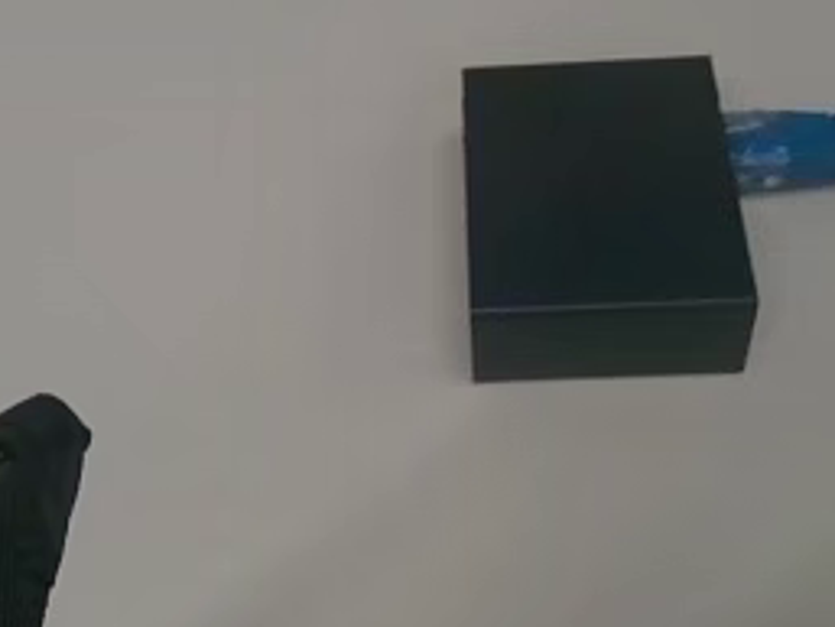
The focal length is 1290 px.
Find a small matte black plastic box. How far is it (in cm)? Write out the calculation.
Pixel: (612, 261)
Endpoints: (470, 225), (740, 214)
Apparent size = √((740 − 470)² + (225 − 214)²) = 270 px
Real size ≈ 4.1 cm
Distance from the camera = focal length × real size ÷ apparent size = 1290 × 4.1 ÷ 270 = 19.6 cm
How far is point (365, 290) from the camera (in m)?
0.218
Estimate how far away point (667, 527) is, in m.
0.186
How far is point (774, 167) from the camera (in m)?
0.215
